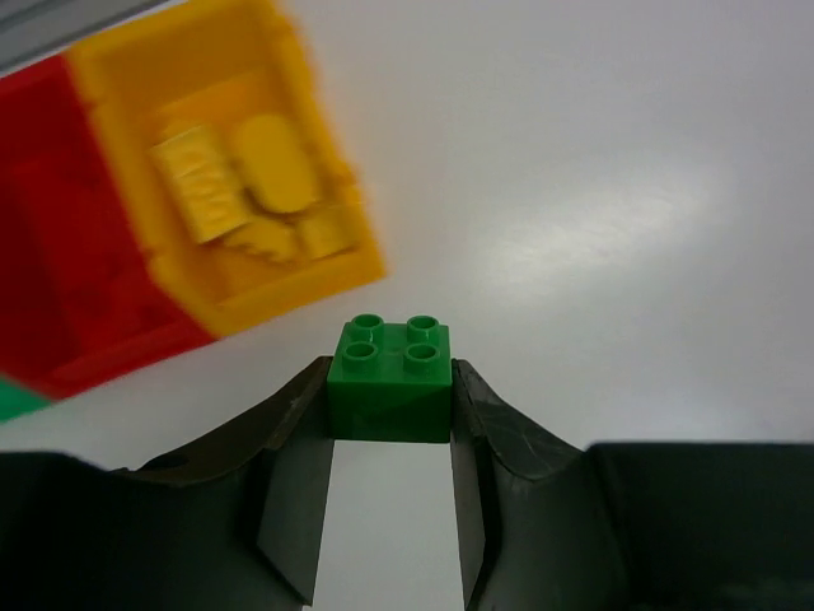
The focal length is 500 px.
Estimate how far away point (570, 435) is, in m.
0.349
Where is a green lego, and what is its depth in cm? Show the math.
Pixel: (391, 369)
Edges: (328, 377), (450, 379)
Size in pixels = sqrt((450 - 328)**2 + (379 - 377)**2) = 122 px
True size ~ 3.1 cm
Distance from the camera = focal length * true size / size in pixels = 500 * 3.1 / 122 = 12.7 cm
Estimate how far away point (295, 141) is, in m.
0.304
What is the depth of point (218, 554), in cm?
6.1
